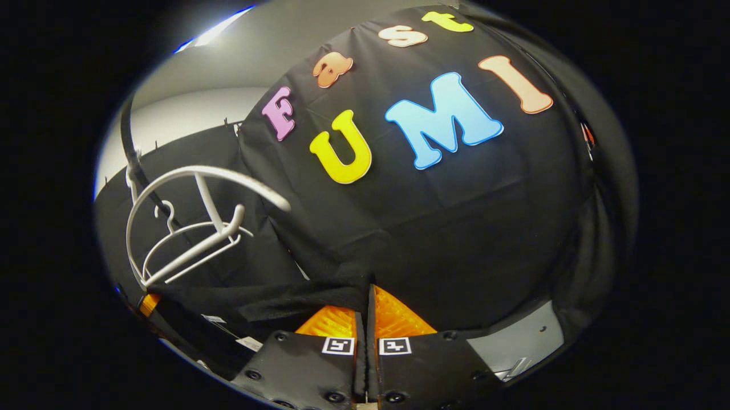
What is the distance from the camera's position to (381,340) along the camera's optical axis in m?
0.07

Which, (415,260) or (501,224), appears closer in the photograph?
(501,224)

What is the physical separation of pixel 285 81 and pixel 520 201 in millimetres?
1300

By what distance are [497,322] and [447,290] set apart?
48.3 centimetres

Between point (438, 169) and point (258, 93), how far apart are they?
2558mm

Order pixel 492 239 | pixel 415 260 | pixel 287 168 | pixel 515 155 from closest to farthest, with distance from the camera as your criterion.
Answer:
pixel 515 155
pixel 492 239
pixel 415 260
pixel 287 168

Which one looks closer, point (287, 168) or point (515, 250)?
point (515, 250)

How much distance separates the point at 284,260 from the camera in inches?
35.76

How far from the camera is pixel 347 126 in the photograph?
2.100ft

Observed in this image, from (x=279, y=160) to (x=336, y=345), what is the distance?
0.99 metres

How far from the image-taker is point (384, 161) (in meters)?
0.61

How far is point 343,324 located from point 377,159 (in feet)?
1.98

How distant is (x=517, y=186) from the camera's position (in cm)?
41.4

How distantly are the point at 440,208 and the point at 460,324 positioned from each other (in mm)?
733

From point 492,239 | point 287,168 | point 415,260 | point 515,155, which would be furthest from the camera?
point 287,168

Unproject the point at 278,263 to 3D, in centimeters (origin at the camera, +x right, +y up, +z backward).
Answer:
(-48.4, -33.3, -87.4)

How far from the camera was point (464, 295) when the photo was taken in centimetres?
60.6

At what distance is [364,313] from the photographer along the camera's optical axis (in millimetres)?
100

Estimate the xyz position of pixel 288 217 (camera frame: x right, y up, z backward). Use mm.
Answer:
(-410, -45, -891)

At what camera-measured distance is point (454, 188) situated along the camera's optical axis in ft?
1.71

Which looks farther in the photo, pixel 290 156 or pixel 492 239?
pixel 290 156

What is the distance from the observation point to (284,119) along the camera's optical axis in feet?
2.57

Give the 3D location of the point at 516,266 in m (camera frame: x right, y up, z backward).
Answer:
(0.556, -0.241, -0.474)
